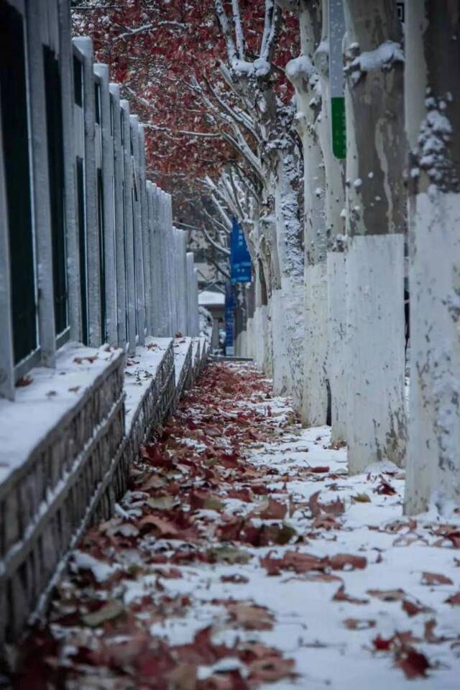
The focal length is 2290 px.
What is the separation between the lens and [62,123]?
547 inches

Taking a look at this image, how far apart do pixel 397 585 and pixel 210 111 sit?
36259mm

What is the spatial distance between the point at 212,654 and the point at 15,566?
885 millimetres

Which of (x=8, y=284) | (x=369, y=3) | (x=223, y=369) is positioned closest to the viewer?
(x=8, y=284)

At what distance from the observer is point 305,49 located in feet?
78.4

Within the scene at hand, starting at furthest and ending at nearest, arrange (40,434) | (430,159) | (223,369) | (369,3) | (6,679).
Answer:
1. (223,369)
2. (369,3)
3. (430,159)
4. (40,434)
5. (6,679)

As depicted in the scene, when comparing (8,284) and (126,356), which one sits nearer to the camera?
(8,284)

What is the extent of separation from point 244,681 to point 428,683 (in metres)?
0.71

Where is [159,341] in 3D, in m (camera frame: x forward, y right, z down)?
(27.80, -0.86, -0.05)

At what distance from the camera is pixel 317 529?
37.5 feet

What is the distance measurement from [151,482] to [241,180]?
43.2 metres

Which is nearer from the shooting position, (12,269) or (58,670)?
(58,670)

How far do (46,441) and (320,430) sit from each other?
1495cm

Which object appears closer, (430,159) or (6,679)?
(6,679)

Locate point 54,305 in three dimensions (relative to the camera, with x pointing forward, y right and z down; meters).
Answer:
(12.79, -0.98, -0.22)

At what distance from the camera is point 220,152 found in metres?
52.7

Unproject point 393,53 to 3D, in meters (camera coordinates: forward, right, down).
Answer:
(14.88, 1.06, -1.89)

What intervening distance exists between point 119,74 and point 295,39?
11.3 ft

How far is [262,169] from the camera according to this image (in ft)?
129

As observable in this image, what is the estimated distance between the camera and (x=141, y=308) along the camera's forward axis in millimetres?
25205

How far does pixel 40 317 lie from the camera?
37.5ft

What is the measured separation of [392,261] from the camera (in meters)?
15.0

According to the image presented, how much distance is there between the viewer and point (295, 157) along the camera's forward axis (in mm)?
32792
